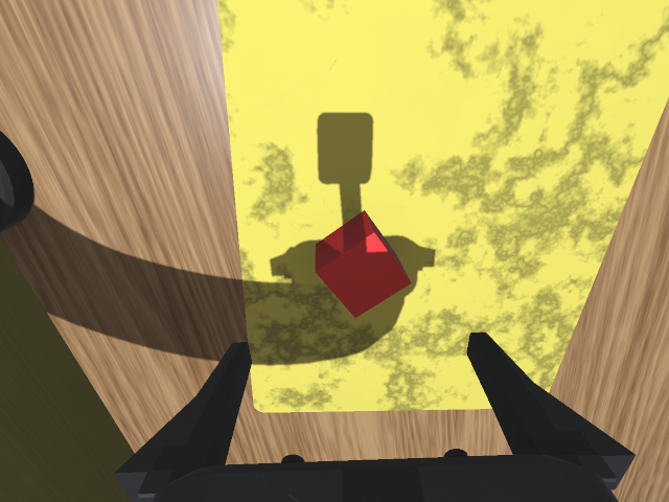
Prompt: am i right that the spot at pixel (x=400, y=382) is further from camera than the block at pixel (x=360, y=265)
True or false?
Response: True

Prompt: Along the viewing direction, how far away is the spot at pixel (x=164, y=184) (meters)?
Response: 0.242 m

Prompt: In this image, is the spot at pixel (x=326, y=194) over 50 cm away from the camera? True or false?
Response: False

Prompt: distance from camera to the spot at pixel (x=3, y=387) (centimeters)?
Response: 46.9 cm

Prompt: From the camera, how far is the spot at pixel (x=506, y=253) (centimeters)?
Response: 27.8 cm

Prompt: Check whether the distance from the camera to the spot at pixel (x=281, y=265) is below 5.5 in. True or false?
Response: False

